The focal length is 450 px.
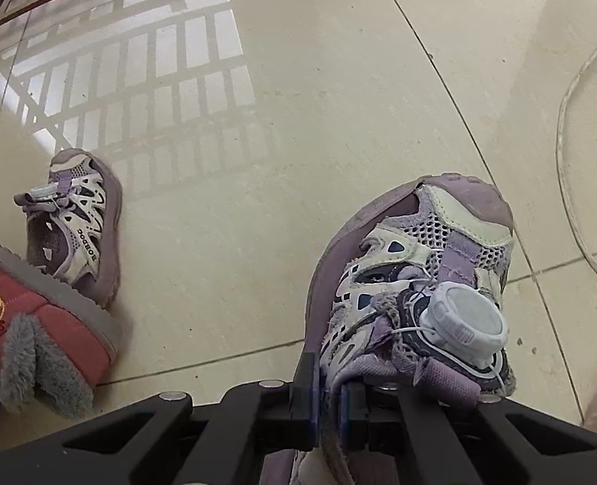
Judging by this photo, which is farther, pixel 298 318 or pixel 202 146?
pixel 202 146

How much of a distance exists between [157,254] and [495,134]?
1.243 feet

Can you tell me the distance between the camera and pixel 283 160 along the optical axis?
468 millimetres

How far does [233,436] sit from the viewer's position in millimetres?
70

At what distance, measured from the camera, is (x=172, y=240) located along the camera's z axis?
0.441 m

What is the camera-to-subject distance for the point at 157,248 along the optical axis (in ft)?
1.439

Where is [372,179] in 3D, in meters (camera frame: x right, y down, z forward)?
(0.073, -0.063, 0.446)

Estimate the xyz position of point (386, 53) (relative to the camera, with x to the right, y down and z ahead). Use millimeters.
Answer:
(106, -236, 523)

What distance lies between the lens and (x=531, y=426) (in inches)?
2.70

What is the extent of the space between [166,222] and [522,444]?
42.9 centimetres

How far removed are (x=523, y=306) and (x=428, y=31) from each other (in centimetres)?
37.6

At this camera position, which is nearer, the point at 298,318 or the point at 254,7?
the point at 298,318

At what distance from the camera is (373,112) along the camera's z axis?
48.3 cm

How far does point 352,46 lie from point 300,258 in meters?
0.293

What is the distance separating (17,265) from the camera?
333mm

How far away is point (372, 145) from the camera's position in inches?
18.29

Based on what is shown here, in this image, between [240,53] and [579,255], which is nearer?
[579,255]

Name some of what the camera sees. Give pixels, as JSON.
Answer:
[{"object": "white cable", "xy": [577, 77]}]
